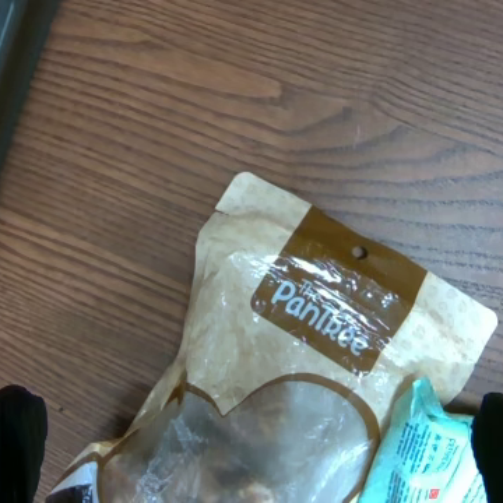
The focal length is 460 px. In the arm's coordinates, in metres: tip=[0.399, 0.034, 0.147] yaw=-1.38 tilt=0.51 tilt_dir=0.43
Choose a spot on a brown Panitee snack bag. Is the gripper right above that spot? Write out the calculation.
Brown Panitee snack bag: pixel (323, 322)
Going straight down, the gripper lands at: (286, 332)
Error right in the picture ≈ 0.018 m
Error up in the picture ≈ 0.005 m
Picture right, in the arm's axes = (cos(yaw), sin(yaw)) = (cos(-1.38), sin(-1.38)) = (0.190, -0.982)
Picture up, in the arm's axes = (-sin(yaw), cos(yaw)) = (0.982, 0.190)
Move = error right * picture right + error up * picture up = 0.018 * (0.190, -0.982) + 0.005 * (0.982, 0.190) = (0.008, -0.017) m
Goal = tip + move = (0.399, 0.034) + (0.008, -0.017) = (0.407, 0.017) m
Length of the move = sqrt(0.008^2 + (-0.017)^2) = 0.019 m
Lined up (within 0.02 m)? 0.019 < 0.02, so yes
